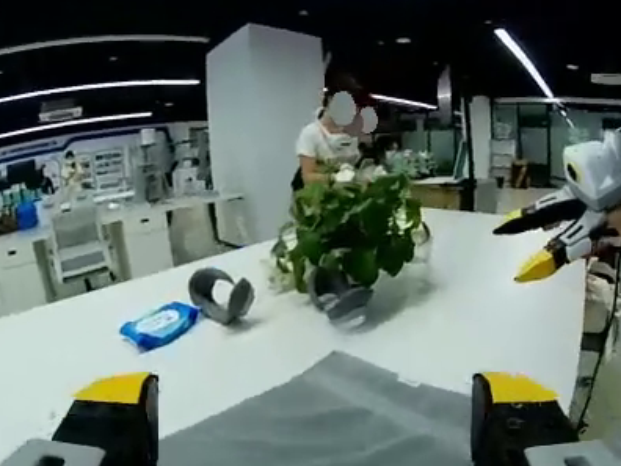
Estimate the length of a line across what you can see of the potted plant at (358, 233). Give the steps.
Real span ≈ 37.9 cm
Opposite edges: (277, 243), (425, 226)
Apparent span = √((425 − 277)² + (243 − 226)²) = 149 px
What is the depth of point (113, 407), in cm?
7.4
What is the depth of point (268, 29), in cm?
325.0
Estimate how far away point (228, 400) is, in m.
0.454
